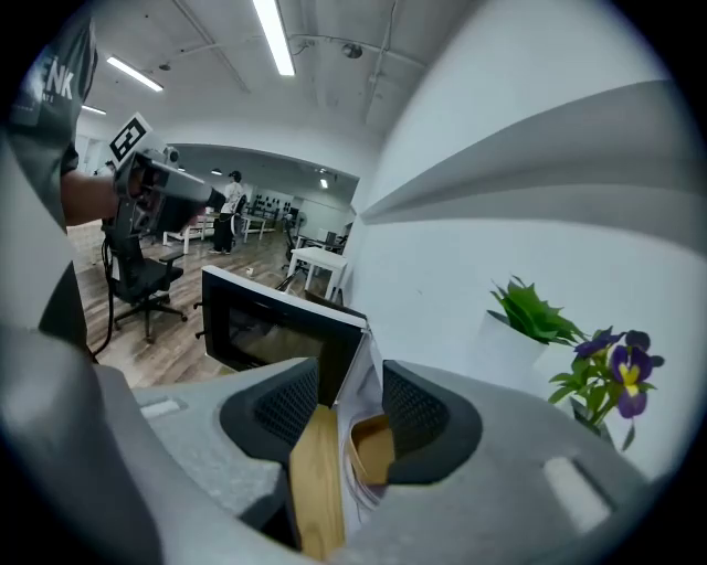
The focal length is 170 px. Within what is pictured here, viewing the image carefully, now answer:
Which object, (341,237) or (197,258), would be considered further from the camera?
(341,237)

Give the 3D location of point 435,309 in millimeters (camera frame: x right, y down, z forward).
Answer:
(318, 106, 588)

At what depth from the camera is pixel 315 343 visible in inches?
12.48

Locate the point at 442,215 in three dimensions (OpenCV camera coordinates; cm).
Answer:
(41.7, -30.3, 68.4)

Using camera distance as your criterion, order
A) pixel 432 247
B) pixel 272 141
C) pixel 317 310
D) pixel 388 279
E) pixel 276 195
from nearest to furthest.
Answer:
pixel 317 310, pixel 432 247, pixel 388 279, pixel 272 141, pixel 276 195

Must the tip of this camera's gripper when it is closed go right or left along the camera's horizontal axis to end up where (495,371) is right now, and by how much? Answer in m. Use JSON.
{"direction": "right", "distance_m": 0.343}

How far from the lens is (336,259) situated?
2.146 meters

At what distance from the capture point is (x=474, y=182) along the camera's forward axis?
0.498m

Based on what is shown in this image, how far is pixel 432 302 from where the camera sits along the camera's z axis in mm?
620

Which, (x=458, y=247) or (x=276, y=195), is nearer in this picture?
(x=458, y=247)

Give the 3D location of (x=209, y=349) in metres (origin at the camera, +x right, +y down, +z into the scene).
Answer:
(-0.364, 0.173, 0.334)

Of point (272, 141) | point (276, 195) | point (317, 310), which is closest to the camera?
point (317, 310)

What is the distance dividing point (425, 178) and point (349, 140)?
2.767 m

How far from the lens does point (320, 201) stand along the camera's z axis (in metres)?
5.007

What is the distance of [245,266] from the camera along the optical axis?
9.308 feet

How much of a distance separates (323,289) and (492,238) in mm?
2866

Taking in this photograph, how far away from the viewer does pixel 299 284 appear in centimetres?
296.1

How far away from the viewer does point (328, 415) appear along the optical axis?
346mm

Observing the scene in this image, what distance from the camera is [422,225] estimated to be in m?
0.854

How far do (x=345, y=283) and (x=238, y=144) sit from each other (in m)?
3.265

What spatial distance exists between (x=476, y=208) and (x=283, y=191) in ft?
18.607

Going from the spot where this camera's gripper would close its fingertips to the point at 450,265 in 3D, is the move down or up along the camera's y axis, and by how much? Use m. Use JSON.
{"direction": "up", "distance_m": 0.114}

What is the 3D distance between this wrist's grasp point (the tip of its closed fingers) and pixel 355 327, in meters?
0.189

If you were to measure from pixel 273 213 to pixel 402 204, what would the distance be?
16.134 feet

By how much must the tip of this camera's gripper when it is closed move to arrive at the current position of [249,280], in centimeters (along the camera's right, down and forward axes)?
(-19.6, -5.5, 19.5)

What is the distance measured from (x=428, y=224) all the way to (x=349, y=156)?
2.638 metres

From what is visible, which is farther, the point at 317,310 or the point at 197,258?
the point at 197,258
